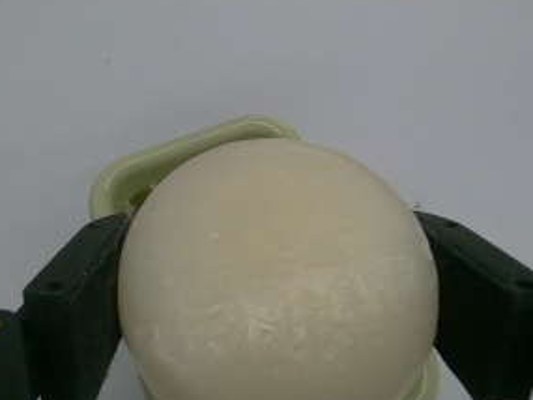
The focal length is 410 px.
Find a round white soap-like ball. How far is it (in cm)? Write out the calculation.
Location: (279, 285)
Edges: (118, 289), (436, 289)
Apparent size = 436 − 118 = 318 px
True size ≈ 6.0 cm
Depth = focal length × true size / apparent size = 410 × 6.0 / 318 = 7.7 cm
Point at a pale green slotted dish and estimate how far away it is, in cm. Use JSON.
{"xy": [131, 176], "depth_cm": 15.5}
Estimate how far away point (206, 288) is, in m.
0.07
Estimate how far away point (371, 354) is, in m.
0.07
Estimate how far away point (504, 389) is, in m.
0.07
